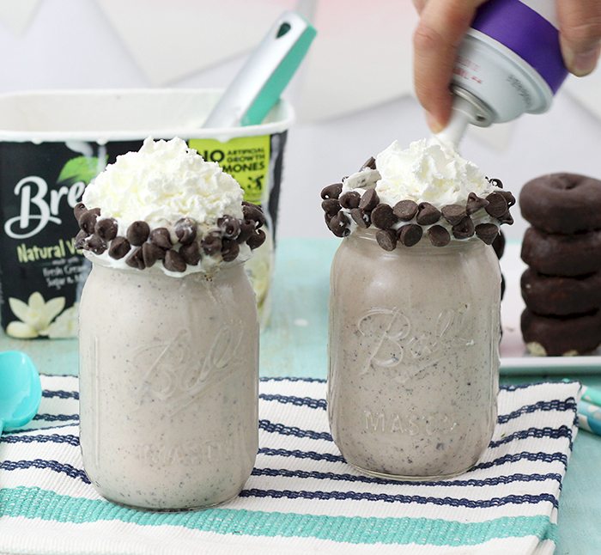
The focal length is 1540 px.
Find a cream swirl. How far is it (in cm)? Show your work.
Position in the image: (165, 187)
Opposite edges: (88, 186), (242, 191)
Size in pixels = √((242 - 88)² + (191 - 186)²) = 154 px
Actual size ≈ 7.1 cm
Distance from the camera = focal length × actual size / size in pixels = 1540 × 7.1 / 154 = 71.0 cm
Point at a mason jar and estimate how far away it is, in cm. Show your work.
Position in the image: (413, 356)
Opposite edges: (411, 478), (415, 246)
Size in pixels = √((415 - 411)² + (478 - 246)²) = 232 px
Actual size ≈ 11.5 cm
Distance from the camera = focal length × actual size / size in pixels = 1540 × 11.5 / 232 = 76.3 cm
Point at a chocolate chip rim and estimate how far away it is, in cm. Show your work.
Position in the image: (415, 216)
Opposite edges: (324, 213), (512, 218)
Size in pixels = √((512 - 324)² + (218 - 213)²) = 188 px
Actual size ≈ 9.0 cm
Distance from the camera = focal length × actual size / size in pixels = 1540 × 9.0 / 188 = 73.7 cm
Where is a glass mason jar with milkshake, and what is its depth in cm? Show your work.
Position in the image: (168, 332)
Opposite edges: (163, 141), (171, 507)
Size in pixels = √((171 - 163)² + (507 - 141)²) = 366 px
Actual size ≈ 17.0 cm
Distance from the camera = focal length × actual size / size in pixels = 1540 × 17.0 / 366 = 71.5 cm
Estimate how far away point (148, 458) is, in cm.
72.1
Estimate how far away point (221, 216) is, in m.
0.704
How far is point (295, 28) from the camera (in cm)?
106.8
